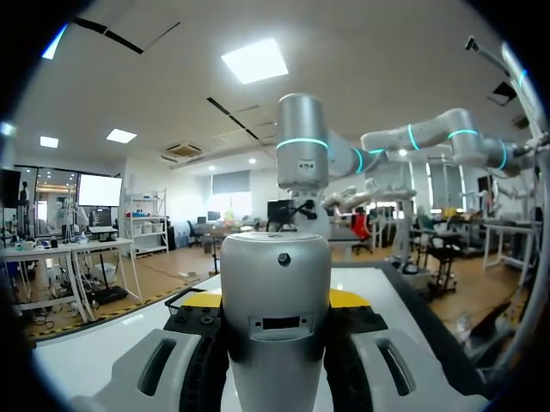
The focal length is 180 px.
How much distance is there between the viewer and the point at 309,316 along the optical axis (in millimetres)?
68

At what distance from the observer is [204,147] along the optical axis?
386.8cm

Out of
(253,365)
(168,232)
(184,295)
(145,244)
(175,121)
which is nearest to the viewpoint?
(253,365)

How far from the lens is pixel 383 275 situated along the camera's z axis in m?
0.540

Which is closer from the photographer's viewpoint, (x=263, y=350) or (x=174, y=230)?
(x=263, y=350)

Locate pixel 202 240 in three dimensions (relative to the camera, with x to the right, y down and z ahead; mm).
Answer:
(-2350, 888, 5194)

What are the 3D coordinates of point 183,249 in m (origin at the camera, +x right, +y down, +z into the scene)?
(-2.787, 1.096, 4.719)

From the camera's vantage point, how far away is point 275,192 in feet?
16.384

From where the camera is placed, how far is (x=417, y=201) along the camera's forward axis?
153.03 inches

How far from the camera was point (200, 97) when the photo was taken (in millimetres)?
2022

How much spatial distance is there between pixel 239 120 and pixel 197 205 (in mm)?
3625

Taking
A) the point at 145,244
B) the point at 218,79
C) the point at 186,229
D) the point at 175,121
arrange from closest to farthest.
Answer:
the point at 218,79, the point at 175,121, the point at 145,244, the point at 186,229

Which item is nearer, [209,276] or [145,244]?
[209,276]

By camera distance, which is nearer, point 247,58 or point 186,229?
point 247,58

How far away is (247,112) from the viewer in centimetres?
264.0

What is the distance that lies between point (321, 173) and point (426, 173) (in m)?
5.277

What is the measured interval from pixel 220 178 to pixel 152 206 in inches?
89.93

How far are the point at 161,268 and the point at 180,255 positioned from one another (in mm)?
1148

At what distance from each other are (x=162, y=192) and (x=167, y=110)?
3076mm

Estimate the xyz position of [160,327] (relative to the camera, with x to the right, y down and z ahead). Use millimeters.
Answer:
(-236, 231, 249)

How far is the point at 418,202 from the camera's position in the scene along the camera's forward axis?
3.871m

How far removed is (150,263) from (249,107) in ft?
11.550

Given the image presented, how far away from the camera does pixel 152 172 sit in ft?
13.731
